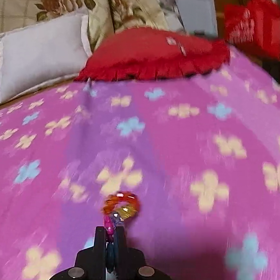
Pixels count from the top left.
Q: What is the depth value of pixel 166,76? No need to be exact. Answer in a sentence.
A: Along the camera's viewing axis, pixel 166,76 is 40 centimeters out.
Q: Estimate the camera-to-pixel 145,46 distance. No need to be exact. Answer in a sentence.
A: The camera is separated from pixel 145,46 by 44 centimeters.
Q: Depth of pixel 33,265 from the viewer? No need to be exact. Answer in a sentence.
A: The depth of pixel 33,265 is 12 centimeters.
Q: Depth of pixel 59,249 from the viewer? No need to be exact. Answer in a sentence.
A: Pixel 59,249 appears at a camera distance of 14 centimeters.
